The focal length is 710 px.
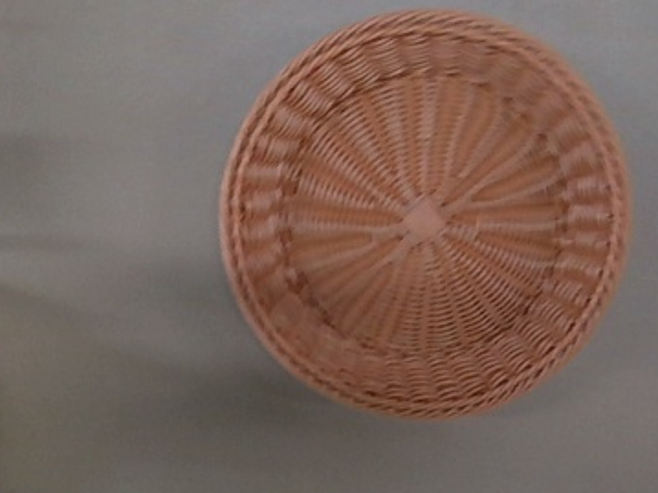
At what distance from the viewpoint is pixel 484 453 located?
23.23 inches

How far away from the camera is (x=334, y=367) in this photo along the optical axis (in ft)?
1.777

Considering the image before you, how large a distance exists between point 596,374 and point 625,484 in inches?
4.11

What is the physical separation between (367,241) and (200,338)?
0.162 m

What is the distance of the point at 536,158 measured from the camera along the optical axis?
53.7 cm

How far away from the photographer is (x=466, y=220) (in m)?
0.552

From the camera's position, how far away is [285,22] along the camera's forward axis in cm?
54.9

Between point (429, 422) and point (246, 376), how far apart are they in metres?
0.159

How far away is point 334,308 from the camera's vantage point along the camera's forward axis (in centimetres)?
56.5

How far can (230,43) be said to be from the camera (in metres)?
0.554

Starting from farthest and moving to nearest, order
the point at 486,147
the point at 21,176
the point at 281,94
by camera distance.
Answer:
the point at 21,176 > the point at 486,147 > the point at 281,94

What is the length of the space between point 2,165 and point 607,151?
46.2cm

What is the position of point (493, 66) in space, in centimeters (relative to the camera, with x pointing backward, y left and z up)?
(-51.1, -11.8, 12.7)

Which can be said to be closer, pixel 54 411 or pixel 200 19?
pixel 200 19

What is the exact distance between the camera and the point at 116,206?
1.901ft

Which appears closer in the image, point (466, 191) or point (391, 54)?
point (391, 54)

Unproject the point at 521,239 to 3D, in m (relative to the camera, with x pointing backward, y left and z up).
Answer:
(-0.550, -0.150, 0.005)

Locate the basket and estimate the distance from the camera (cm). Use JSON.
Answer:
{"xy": [427, 213], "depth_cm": 55.3}
